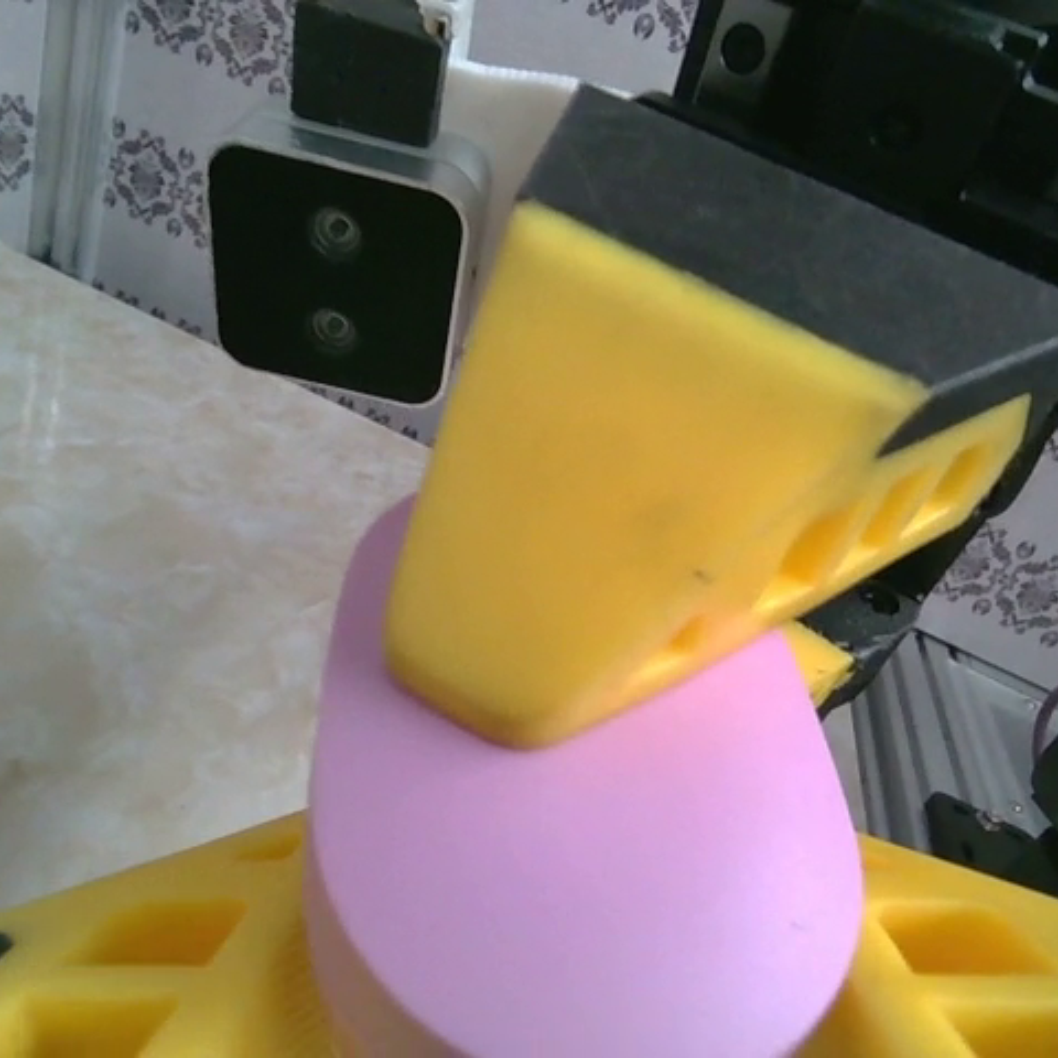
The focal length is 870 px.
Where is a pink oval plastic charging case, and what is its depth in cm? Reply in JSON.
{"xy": [638, 887], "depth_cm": 5.6}
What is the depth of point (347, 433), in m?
0.617
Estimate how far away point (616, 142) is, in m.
0.074
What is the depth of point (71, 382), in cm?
53.5
